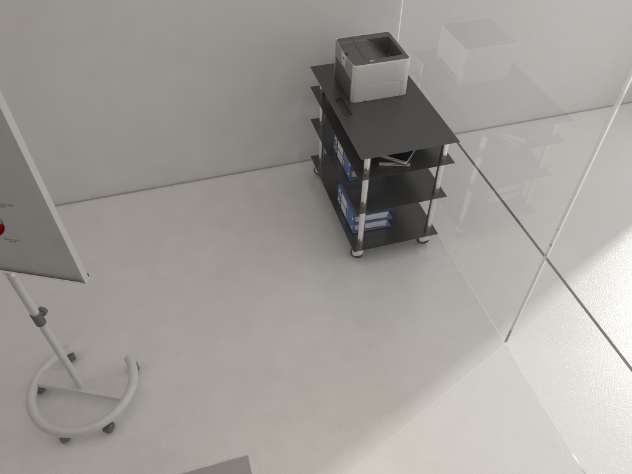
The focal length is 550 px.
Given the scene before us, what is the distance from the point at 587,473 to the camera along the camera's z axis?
2.56m

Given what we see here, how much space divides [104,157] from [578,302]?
299 cm

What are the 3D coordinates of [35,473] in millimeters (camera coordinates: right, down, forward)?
(-1325, 1115, 2585)

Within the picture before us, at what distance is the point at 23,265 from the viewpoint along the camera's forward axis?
2.04 m

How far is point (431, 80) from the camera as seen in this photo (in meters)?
3.30

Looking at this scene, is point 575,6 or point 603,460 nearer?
point 575,6

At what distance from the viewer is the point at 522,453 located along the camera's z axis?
8.71 feet

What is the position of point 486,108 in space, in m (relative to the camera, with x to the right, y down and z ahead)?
(0.86, -0.65, 2.77)

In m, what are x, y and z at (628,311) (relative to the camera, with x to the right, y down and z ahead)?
(1.20, 0.29, 2.10)

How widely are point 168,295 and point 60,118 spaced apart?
4.26ft

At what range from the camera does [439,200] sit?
3543mm

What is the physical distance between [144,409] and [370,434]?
115cm

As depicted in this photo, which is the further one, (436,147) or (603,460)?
(436,147)

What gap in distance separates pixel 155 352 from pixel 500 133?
216cm

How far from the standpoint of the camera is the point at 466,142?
3045 millimetres

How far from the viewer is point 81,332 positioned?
3.12m

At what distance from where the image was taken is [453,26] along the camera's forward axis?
292cm

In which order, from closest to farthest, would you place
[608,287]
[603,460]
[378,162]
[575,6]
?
[575,6] < [608,287] < [603,460] < [378,162]

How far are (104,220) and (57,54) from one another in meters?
1.12

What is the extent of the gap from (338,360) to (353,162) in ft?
3.62

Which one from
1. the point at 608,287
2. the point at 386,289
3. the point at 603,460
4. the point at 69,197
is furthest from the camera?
the point at 69,197

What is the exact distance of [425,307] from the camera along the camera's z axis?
3.26m

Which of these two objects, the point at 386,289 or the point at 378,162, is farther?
the point at 386,289
